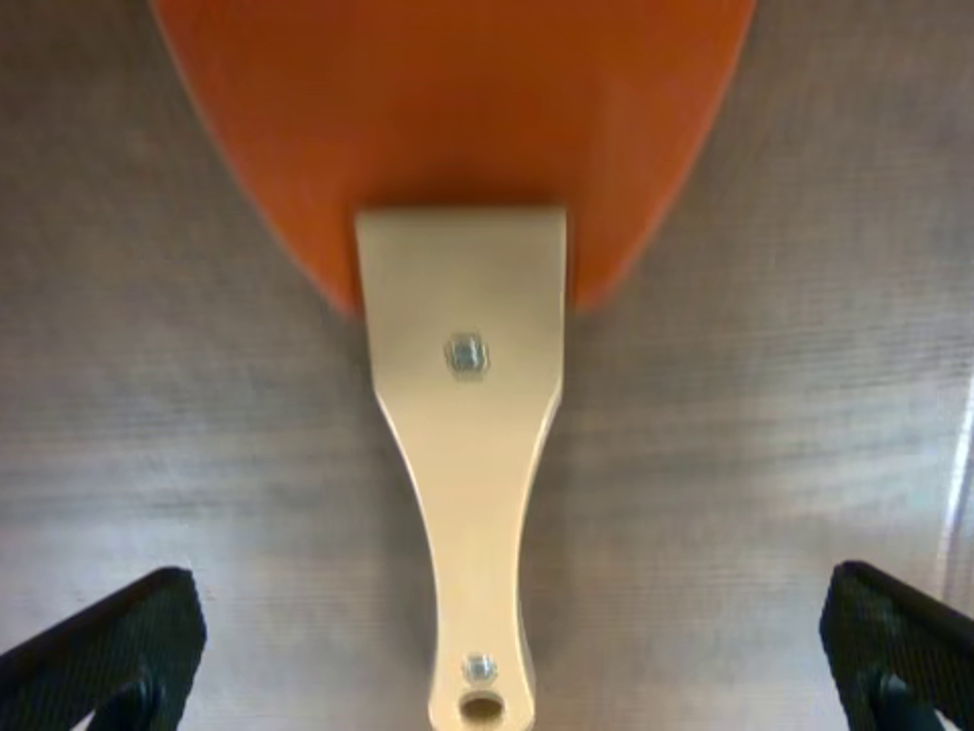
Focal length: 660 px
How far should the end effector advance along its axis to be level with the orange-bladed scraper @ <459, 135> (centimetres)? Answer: 4.0 centimetres ahead.
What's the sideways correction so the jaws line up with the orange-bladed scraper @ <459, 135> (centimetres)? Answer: Probably 0.8 centimetres to the left.
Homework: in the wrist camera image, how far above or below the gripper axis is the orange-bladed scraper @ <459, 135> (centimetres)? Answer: 5.9 centimetres up in the wrist view.
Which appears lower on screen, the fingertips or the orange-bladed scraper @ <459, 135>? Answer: In the frame, the fingertips appear lower than the orange-bladed scraper @ <459, 135>.
